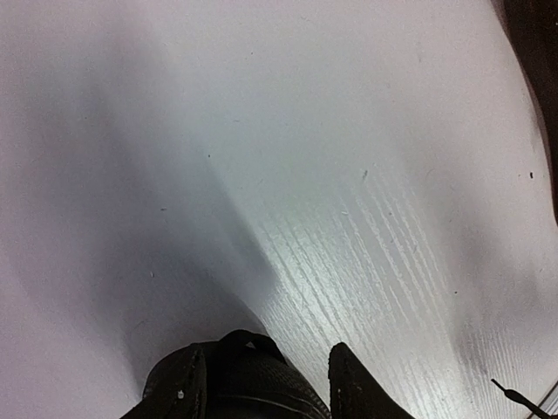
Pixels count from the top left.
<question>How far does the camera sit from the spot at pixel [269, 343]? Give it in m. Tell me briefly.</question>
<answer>About 0.135 m.</answer>
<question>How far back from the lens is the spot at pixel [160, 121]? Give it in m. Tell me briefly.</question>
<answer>Looks like 0.122 m.</answer>
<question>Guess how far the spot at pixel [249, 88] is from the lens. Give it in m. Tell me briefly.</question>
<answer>That's 0.128 m.</answer>
